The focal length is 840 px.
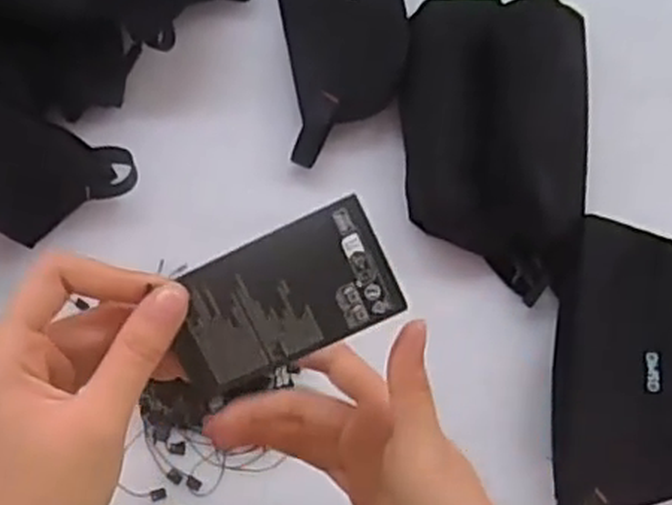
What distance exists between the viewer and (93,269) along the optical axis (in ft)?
0.989

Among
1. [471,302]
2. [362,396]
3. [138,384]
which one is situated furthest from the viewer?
[471,302]

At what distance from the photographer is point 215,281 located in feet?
1.034

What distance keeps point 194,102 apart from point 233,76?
3.5 centimetres

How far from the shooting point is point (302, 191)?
608mm

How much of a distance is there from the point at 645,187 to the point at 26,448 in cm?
49.6

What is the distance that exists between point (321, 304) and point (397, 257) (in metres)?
0.303

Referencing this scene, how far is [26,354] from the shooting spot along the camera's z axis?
0.943 feet

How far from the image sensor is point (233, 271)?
0.315 m

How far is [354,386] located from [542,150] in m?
0.286

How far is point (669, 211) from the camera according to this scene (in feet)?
2.039

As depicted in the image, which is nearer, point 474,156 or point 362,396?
point 362,396

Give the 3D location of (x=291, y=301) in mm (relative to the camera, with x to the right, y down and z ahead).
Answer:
(-17, 19, 318)

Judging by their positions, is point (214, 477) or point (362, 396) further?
point (214, 477)

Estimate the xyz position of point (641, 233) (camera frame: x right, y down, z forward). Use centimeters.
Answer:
(20.6, -1.2, 57.9)

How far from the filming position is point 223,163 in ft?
2.005

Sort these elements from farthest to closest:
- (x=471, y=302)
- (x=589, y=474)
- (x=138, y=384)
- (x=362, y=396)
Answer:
(x=471, y=302) → (x=589, y=474) → (x=362, y=396) → (x=138, y=384)

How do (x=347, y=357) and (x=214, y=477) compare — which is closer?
(x=347, y=357)

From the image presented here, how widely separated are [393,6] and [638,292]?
26.4 cm

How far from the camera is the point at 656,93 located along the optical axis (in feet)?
2.134

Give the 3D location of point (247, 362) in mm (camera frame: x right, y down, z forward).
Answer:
(-35, 43, 322)

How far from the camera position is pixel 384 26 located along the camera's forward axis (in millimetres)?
617

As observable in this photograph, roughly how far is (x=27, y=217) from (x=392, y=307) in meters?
0.335
